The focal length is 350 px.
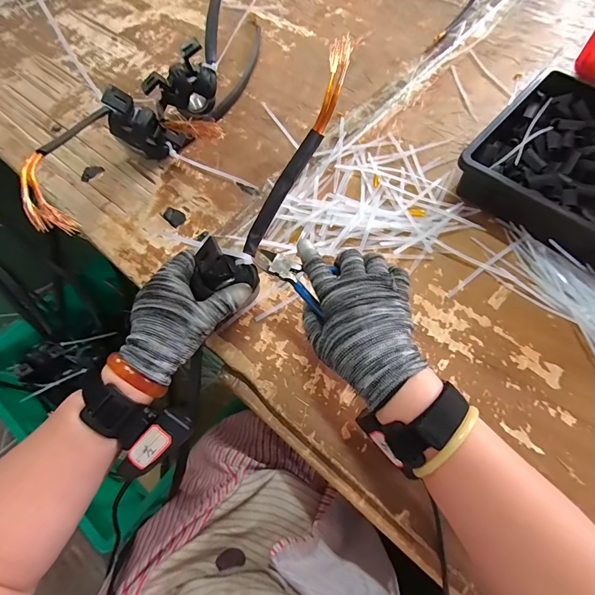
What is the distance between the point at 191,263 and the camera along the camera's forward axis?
350mm

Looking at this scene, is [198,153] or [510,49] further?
[510,49]

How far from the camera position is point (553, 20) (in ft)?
2.132

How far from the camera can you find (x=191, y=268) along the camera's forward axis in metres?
0.350

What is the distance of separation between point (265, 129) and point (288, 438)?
441 millimetres

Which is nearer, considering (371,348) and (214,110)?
(371,348)

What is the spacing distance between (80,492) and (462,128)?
0.655 meters

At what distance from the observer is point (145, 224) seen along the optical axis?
0.458 m

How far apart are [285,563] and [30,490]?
0.283 metres

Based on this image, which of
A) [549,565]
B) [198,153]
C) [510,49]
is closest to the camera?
[549,565]

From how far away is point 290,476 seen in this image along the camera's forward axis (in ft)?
1.412

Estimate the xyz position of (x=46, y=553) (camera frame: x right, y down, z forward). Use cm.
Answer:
(-20.2, 20.6, 27.9)

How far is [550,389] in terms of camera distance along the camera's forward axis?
1.194 feet

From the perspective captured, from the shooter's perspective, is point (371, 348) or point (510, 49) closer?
point (371, 348)

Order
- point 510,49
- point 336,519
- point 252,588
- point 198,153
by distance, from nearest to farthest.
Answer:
point 252,588
point 336,519
point 198,153
point 510,49

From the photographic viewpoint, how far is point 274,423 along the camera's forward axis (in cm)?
36.8

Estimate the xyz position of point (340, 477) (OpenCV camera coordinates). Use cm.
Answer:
(4.3, 18.0, 34.6)

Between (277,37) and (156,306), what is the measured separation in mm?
587

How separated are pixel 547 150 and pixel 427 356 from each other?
1.081 ft

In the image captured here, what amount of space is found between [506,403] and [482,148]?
0.305 meters

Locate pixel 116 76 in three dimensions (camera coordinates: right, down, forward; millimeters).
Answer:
(-311, -381, 597)

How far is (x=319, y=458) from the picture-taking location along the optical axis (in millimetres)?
354

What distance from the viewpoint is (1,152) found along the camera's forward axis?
529 millimetres
